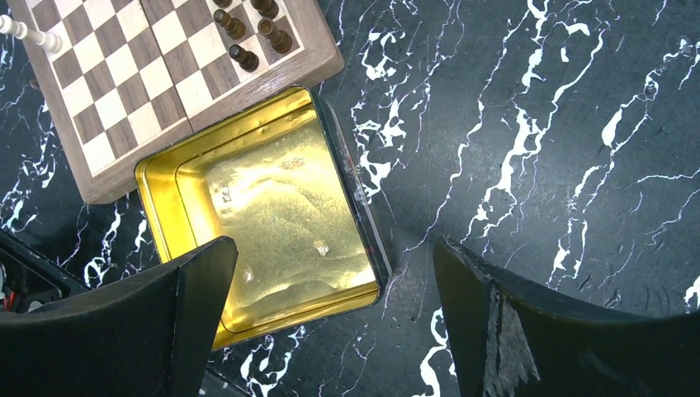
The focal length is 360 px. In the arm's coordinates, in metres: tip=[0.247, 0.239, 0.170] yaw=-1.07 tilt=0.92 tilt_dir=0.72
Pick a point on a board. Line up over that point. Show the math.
Board: at (142, 80)
Going straight down, the gripper lands at: (391, 226)
Offset right in the picture: about -0.224 m
Offset up in the picture: about 0.135 m
Picture right, in the arm's axes = (cos(yaw), sin(yaw)) = (cos(-1.07), sin(-1.07)) = (0.480, -0.877)
Picture up, in the arm's axes = (-sin(yaw), cos(yaw)) = (0.877, 0.480)
Move = offset right * picture right + offset up * picture up = -0.224 * (0.480, -0.877) + 0.135 * (0.877, 0.480) = (0.011, 0.261) m
Goal = tip + move = (0.247, 0.239) + (0.011, 0.261) = (0.258, 0.500) m
Distance to move = sqrt(0.011^2 + 0.261^2) = 0.261 m
Lined up before the move (within 0.02 m)? 0.261 >= 0.02, so no
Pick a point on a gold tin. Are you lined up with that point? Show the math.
Gold tin: at (253, 182)
Going straight down, the gripper lands at: (391, 226)
Offset right in the picture: about -0.125 m
Offset up in the picture: about 0.040 m
Picture right, in the arm's axes = (cos(yaw), sin(yaw)) = (cos(-1.07), sin(-1.07)) = (0.480, -0.877)
Picture up, in the arm's axes = (-sin(yaw), cos(yaw)) = (0.877, 0.480)
Move = offset right * picture right + offset up * picture up = -0.125 * (0.480, -0.877) + 0.040 * (0.877, 0.480) = (-0.025, 0.129) m
Goal = tip + move = (0.247, 0.239) + (-0.025, 0.129) = (0.222, 0.368) m
Distance to move = sqrt((-0.025)^2 + 0.129^2) = 0.131 m
Lined up (within 0.02 m)? 0.131 >= 0.02, so no
